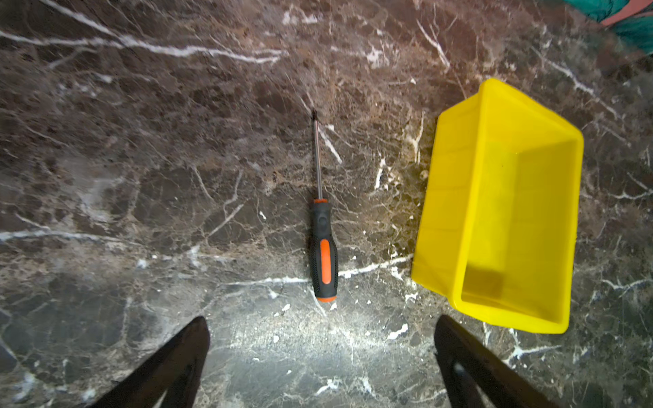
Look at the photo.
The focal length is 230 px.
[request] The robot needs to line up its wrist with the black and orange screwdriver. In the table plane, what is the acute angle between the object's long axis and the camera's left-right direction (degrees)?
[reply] 89
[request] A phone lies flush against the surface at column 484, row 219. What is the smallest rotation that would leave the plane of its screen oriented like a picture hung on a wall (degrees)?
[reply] 89
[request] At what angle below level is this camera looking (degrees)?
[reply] 71
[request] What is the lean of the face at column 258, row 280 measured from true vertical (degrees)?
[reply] 90
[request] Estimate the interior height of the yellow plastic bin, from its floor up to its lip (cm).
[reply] 7
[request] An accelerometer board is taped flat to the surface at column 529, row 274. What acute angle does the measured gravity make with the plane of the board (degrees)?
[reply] 5
